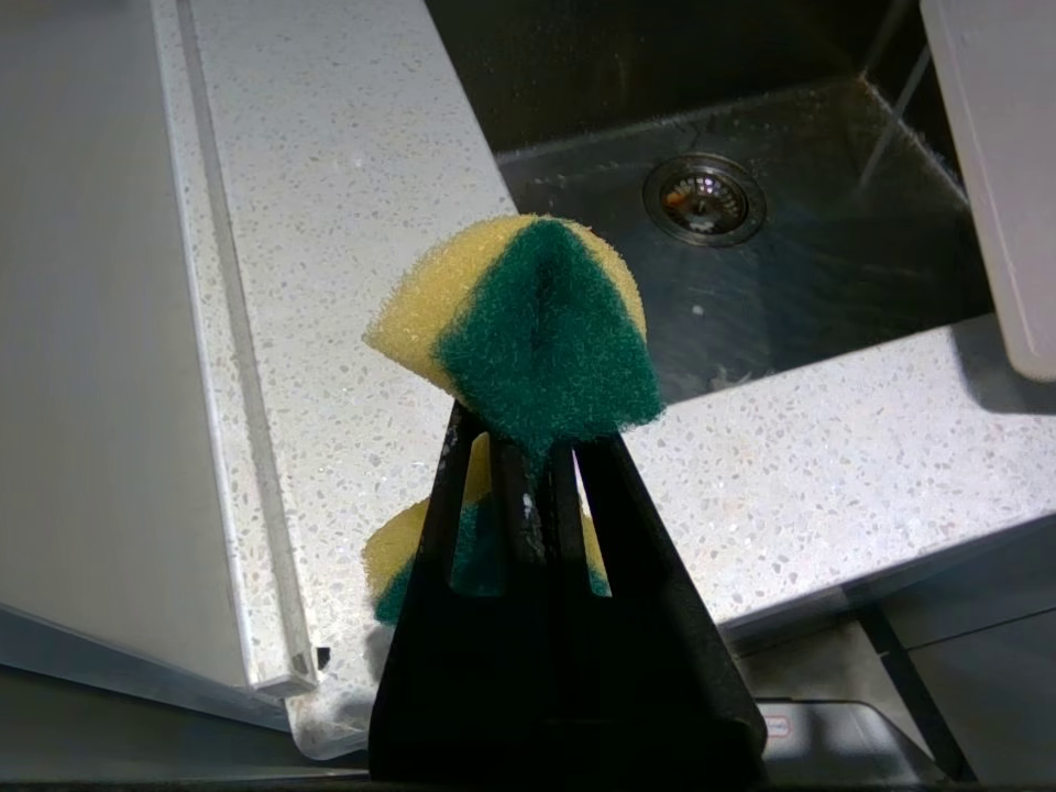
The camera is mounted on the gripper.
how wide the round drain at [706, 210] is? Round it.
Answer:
~0.12 meters
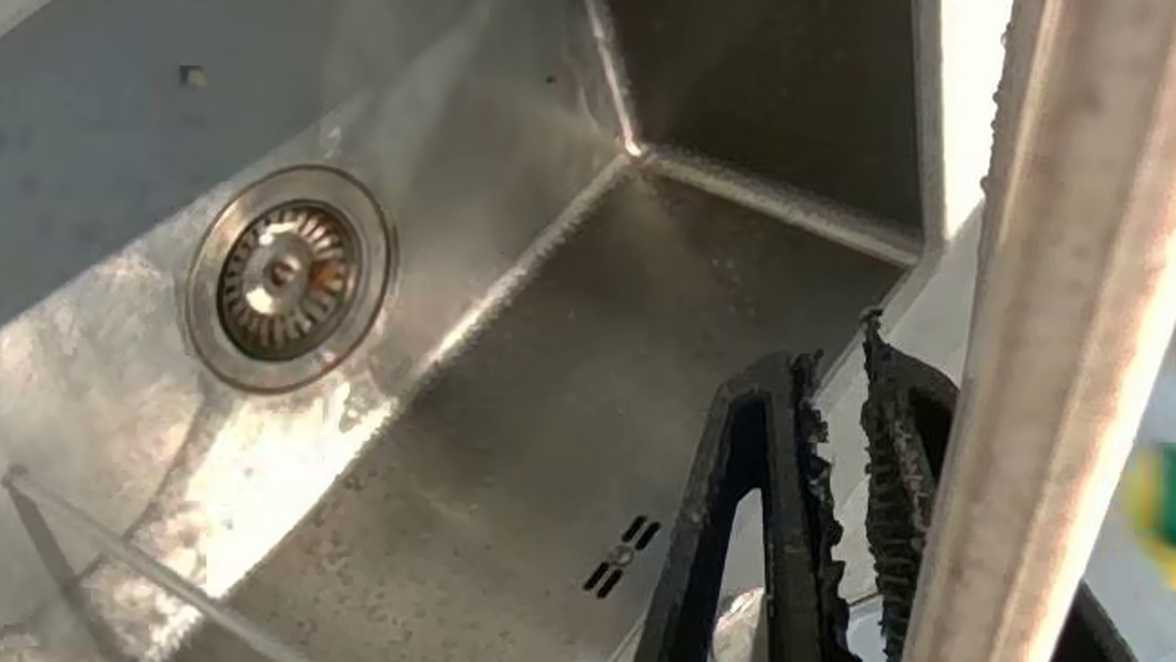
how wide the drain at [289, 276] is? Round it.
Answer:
~0.11 meters
